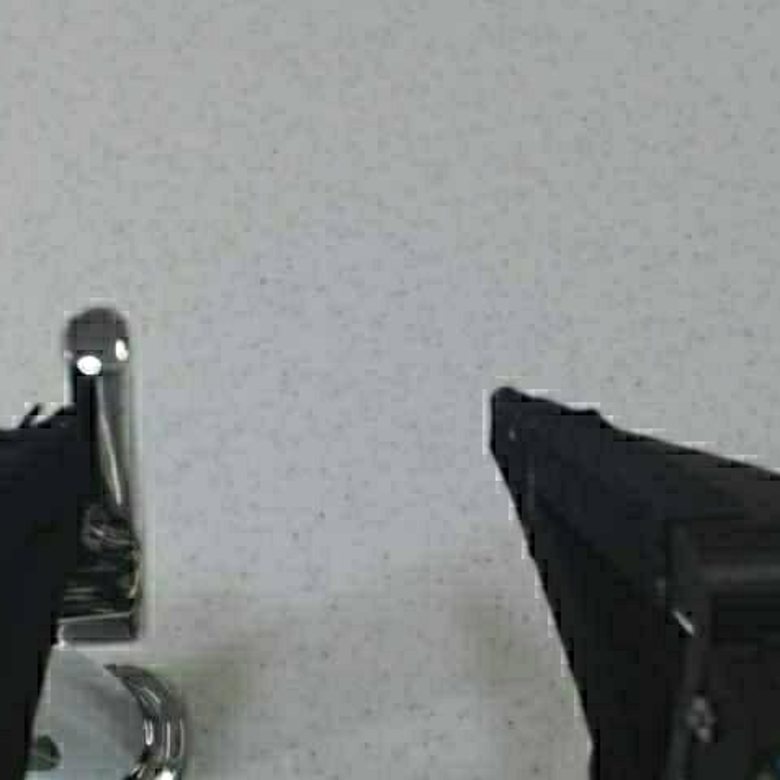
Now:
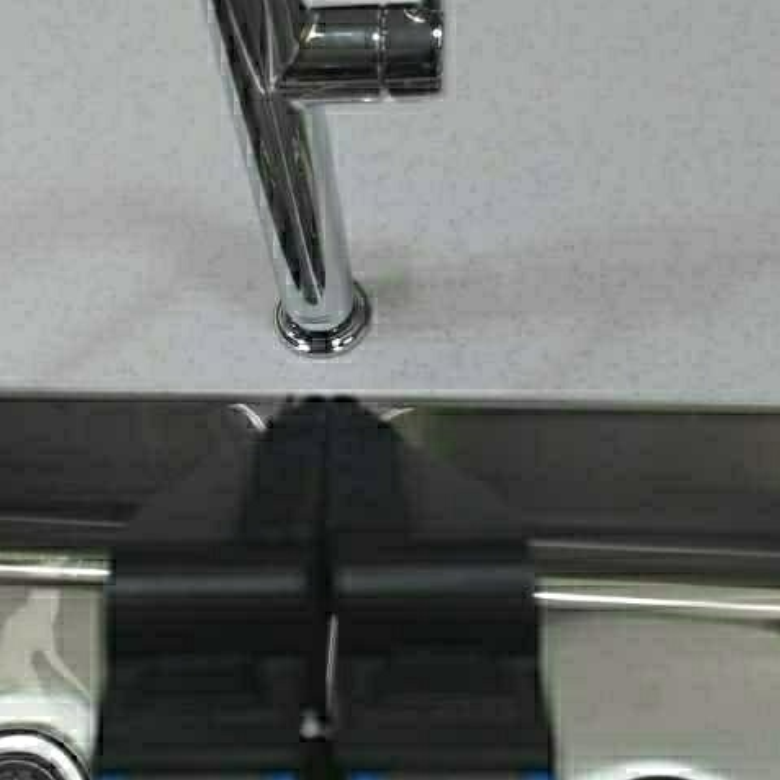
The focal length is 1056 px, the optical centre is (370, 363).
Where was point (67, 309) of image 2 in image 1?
out of view
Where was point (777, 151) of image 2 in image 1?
[666, 337]
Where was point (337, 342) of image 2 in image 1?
out of view
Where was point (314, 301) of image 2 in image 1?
out of view
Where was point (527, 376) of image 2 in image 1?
out of view
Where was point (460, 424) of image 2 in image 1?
out of view
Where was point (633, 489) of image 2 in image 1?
out of view
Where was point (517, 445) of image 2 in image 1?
out of view
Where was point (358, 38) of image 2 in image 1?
out of view
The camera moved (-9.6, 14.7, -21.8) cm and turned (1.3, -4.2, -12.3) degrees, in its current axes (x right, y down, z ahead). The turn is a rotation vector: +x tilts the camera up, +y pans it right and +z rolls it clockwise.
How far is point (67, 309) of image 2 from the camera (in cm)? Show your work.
Match in image 1: out of view, so can't triangulate
Depth by eye ≈ 59.4 cm
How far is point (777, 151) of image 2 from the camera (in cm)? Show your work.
Match in image 1: (666, 337)
Lens distortion: small
Corrected for the turn = (666, 337) rotated by (-1.3, 4.2, 12.3) degrees = (747, 434)
Disparity in y = 434 − 151 = 283 px
Pixels from centre = 434 − 363 = 71 px
Depth = (focal length × move down − pixels from centre × move ahead) / disparity = (1056 × 14.7 − 71 × (-21.8)) / 283 = (15523.2 − (-1547.8)) / 283 = 17071 / 283 = 60.3 cm
